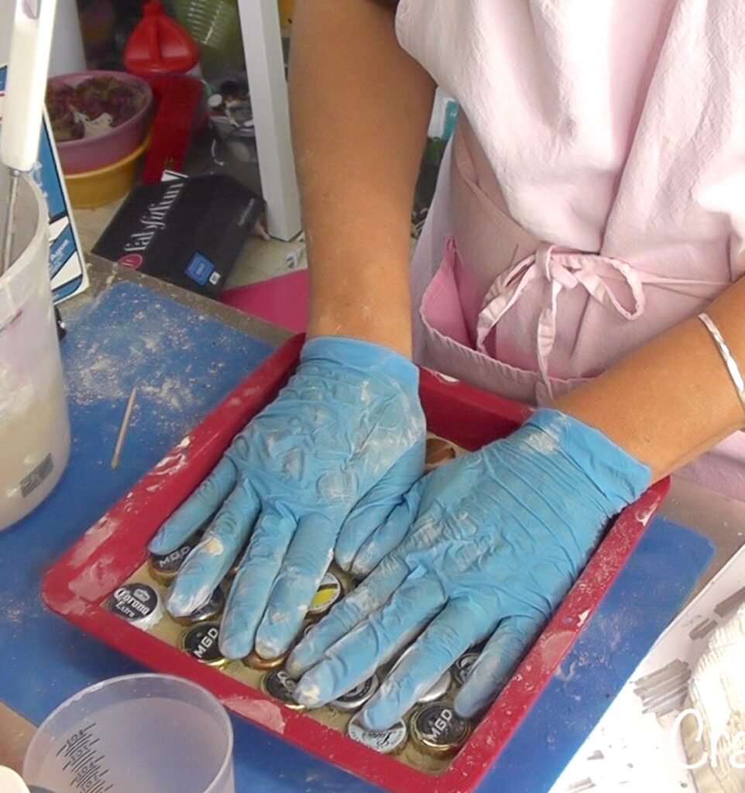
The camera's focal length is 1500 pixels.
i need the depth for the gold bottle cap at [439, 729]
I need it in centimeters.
77.0 centimeters.
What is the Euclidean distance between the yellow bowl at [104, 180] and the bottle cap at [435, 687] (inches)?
38.3 inches.
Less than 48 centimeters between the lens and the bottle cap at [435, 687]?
No.
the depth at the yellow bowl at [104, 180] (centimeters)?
162.3 centimeters.
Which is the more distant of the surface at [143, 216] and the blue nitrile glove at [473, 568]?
The surface at [143, 216].
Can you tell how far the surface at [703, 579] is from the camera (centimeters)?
86.0 centimeters.
